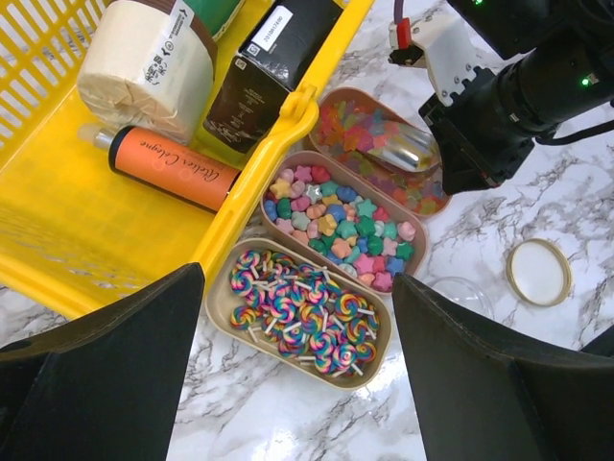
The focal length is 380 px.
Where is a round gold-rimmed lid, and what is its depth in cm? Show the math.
Location: (538, 268)
Edges: (520, 244), (559, 303)
Span in pixels = √((559 - 520)² + (303 - 244)²) = 71 px
Physical span ≈ 8.6 cm
Depth = focal length · physical span / span in pixels = 380 · 8.6 / 71 = 46.0 cm
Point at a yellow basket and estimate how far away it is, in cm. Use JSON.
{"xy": [88, 234], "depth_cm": 39.3}
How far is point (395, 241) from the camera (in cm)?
44.2
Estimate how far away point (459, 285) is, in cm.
45.5
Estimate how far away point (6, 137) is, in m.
0.39
